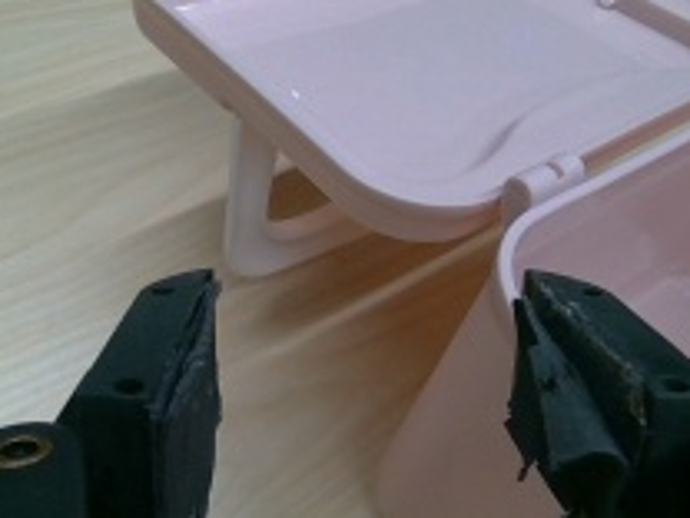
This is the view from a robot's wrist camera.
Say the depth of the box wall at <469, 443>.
18.5 centimeters
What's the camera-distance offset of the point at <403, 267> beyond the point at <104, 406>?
24.6 centimeters
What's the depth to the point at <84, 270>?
27.8 centimeters
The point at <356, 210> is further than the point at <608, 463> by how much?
10.2 centimeters
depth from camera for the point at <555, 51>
28.2 centimeters
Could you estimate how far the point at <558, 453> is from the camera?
8.0 centimeters
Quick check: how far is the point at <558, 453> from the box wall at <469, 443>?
10.9 centimeters
